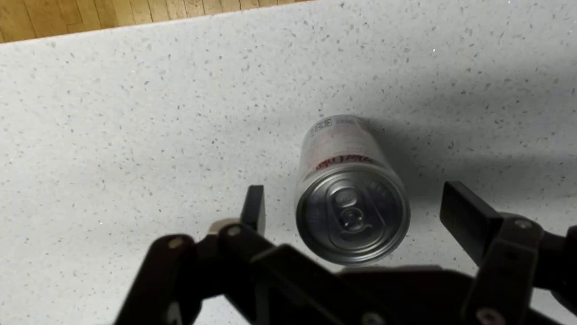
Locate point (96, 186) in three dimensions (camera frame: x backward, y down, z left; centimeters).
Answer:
(-28.1, 2.0, 16.5)

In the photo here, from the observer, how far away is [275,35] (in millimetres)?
231

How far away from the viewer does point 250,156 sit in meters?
0.26

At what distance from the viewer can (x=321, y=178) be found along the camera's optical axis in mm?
159

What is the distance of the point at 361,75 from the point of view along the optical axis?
23.5 cm

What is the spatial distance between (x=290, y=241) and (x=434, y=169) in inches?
5.11

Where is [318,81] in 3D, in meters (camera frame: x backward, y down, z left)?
(-0.239, -0.059, -0.020)

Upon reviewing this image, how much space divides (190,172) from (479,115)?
0.735 feet

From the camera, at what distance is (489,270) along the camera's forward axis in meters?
0.09

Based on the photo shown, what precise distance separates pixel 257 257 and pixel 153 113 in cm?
20.0

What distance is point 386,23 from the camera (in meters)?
0.22

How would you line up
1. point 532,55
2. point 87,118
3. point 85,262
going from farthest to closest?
point 85,262 → point 87,118 → point 532,55

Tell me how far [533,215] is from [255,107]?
232mm

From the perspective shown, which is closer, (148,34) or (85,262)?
(148,34)

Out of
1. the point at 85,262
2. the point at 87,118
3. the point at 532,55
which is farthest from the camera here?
the point at 85,262

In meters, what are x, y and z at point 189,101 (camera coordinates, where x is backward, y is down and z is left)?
(-0.251, -0.047, 0.078)

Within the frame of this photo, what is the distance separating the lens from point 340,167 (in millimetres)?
158

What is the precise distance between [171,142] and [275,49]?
0.11 metres

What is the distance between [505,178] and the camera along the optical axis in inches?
9.90

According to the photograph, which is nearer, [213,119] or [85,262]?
[213,119]

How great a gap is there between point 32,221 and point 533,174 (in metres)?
0.42

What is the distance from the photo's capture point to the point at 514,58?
0.736 feet
